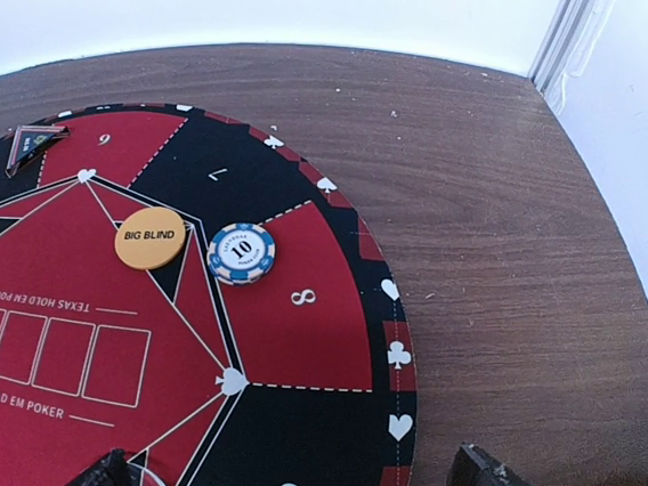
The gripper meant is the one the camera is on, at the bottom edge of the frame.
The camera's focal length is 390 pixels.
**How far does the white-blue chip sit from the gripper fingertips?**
15.6 cm

